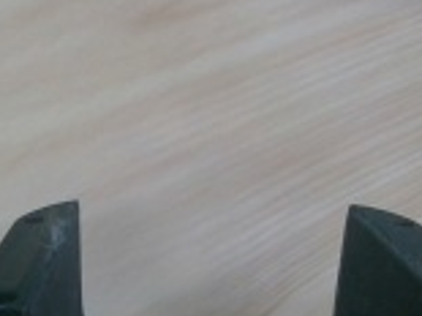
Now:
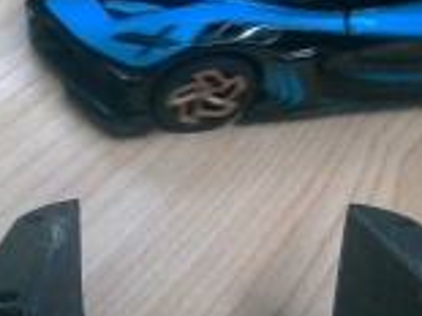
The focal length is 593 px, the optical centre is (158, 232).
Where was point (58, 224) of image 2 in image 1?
on the gripper
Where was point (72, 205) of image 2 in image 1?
on the gripper
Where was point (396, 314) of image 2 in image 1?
on the gripper
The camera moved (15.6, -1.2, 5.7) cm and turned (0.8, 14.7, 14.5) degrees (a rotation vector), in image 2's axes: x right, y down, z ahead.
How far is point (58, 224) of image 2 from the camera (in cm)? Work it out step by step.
Match in image 1: it moves with the camera, so can't triangulate
Estimated depth: about 8.6 cm
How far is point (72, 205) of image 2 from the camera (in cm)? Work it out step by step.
Match in image 1: it moves with the camera, so can't triangulate
Estimated depth: about 9.2 cm
